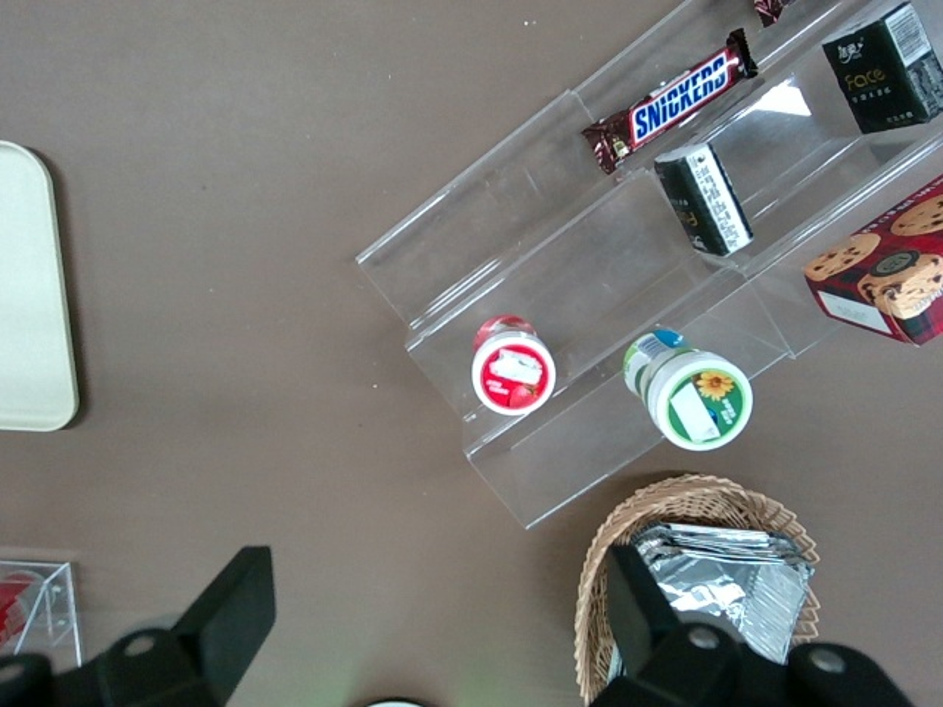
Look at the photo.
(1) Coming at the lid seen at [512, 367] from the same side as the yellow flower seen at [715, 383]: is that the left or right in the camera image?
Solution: Right
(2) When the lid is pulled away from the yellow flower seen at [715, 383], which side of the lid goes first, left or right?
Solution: Left
